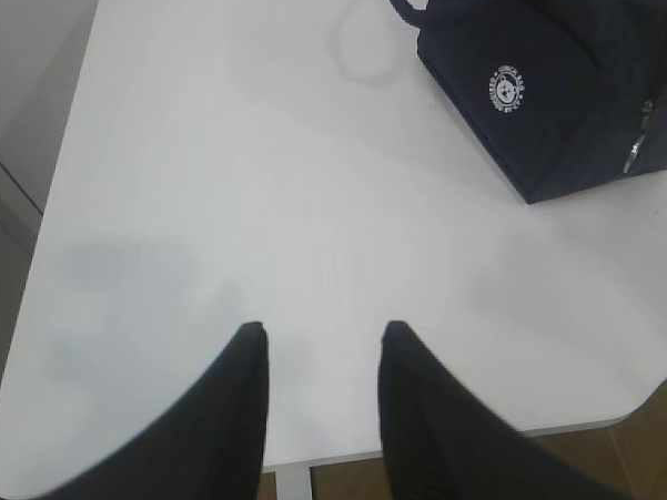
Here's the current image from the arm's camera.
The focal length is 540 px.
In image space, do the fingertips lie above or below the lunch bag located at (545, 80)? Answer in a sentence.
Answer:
The fingertips appear below the lunch bag located at (545, 80) in the 2D image.
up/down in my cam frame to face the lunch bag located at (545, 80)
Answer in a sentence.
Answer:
In this camera frame, the fingers aim at the lunch bag located at (545, 80) once they move up.
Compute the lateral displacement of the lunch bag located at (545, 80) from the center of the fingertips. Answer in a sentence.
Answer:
The left/right gap between the gripper fingers and the lunch bag located at (545, 80) measures 15.4 cm to the right.
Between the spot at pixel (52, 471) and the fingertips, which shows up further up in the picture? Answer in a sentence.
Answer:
The fingertips are further up in the picture.
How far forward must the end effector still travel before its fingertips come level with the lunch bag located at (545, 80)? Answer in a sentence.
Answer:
Moving straight along its axis, the tool tip reaches the level of the lunch bag located at (545, 80) after 28.3 cm.
